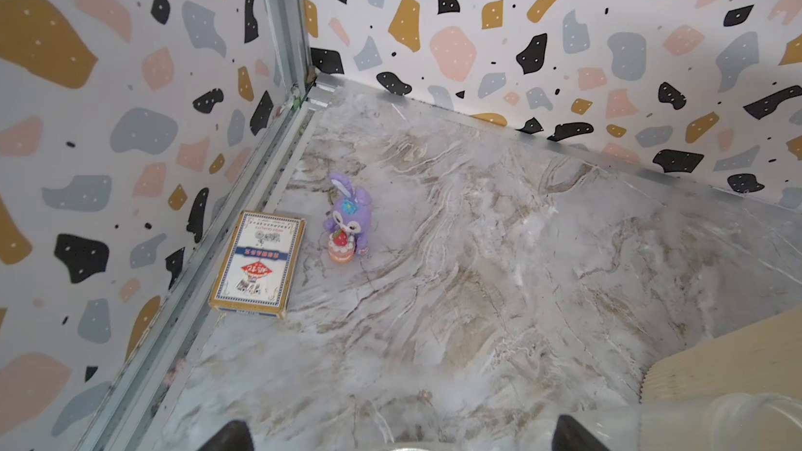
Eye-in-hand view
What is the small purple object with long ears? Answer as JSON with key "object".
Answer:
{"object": "bunny figurine"}
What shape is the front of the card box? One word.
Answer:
Rectangular
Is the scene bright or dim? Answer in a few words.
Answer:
Bright, evenly lit
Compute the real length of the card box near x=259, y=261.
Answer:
8.8 centimeters
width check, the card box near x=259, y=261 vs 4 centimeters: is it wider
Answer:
yes
